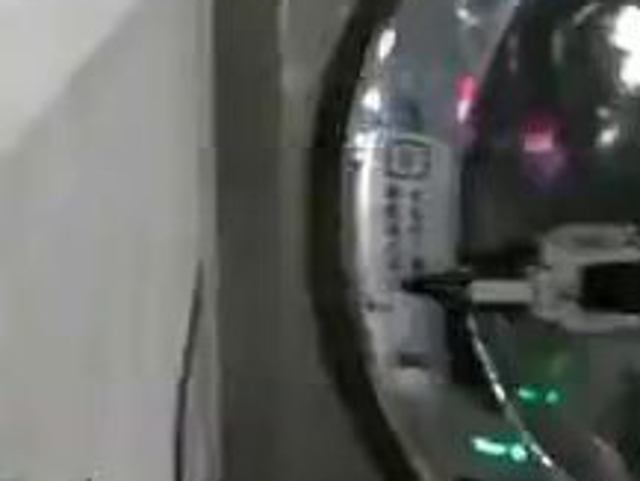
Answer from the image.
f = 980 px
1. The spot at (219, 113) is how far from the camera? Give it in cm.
64.1 cm.
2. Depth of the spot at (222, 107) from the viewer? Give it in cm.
64.0 cm.
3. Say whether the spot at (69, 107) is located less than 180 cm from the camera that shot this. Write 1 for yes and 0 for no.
1
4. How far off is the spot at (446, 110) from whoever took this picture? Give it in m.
0.587 m.
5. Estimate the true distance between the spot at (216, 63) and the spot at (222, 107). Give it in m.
0.030 m.
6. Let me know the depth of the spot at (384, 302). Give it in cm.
58.1 cm.
